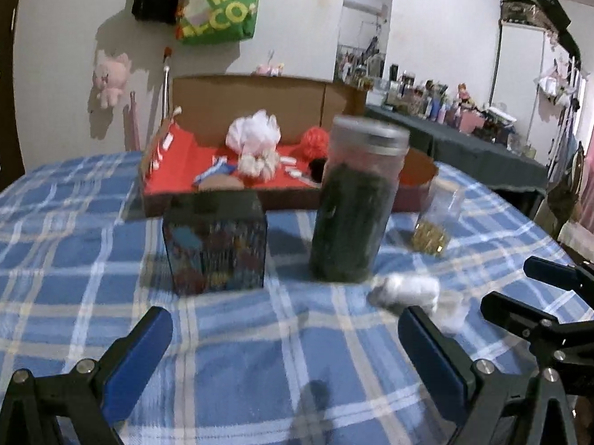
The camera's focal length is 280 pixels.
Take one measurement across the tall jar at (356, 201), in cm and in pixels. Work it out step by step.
Physical size ≈ 5.4 cm
Edges: (320, 195), (392, 207)
Size in pixels = √((392 − 320)² + (207 − 195)²) = 73 px
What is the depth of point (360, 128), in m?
0.16
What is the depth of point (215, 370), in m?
0.14
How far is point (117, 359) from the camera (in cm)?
6.6
